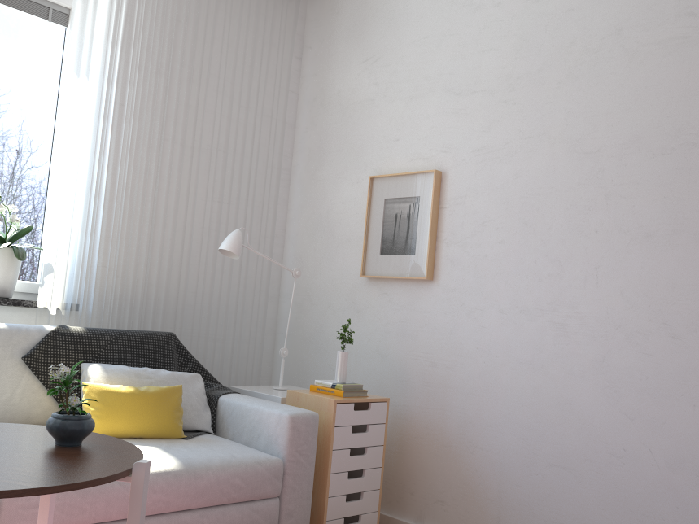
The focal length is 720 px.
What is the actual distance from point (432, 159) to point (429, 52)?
0.55 m

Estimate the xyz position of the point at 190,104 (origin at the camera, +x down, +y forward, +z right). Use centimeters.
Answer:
(-80, 369, -81)

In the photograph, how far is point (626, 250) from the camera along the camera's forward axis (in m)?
2.79

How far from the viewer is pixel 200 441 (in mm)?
2760

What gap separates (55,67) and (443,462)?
2.63m

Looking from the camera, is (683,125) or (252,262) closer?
(683,125)

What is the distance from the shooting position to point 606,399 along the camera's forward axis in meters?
2.77

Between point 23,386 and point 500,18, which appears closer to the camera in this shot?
point 23,386

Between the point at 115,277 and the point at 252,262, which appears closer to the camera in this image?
the point at 115,277

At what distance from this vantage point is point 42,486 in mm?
1141

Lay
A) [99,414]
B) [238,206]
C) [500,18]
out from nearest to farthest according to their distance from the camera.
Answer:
[99,414] < [500,18] < [238,206]

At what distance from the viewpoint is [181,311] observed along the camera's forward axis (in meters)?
3.63

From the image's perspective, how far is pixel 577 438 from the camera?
9.30ft

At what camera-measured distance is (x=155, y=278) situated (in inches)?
139

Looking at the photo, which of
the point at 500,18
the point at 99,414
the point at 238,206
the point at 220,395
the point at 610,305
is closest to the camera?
the point at 99,414

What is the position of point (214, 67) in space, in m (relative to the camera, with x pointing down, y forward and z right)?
(-1.01, 3.77, -0.70)

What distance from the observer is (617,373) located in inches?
109

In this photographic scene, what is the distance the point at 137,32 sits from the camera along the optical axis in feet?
11.3

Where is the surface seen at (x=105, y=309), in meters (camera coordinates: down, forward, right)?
(0.22, 3.35, -1.14)

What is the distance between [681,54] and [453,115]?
3.44ft

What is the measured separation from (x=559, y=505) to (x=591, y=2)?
2.06 metres

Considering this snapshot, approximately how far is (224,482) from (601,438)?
4.71 ft

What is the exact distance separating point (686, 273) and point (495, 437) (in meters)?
1.04
